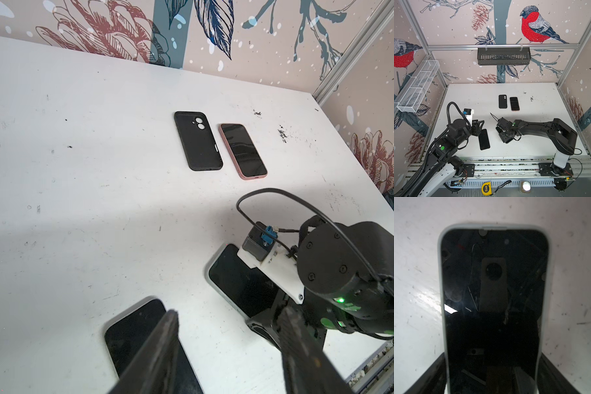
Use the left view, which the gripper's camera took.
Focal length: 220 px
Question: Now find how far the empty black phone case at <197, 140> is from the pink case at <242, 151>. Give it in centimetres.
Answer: approx 10.6 centimetres

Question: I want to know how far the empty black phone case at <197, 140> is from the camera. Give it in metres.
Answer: Maybe 0.474 metres.

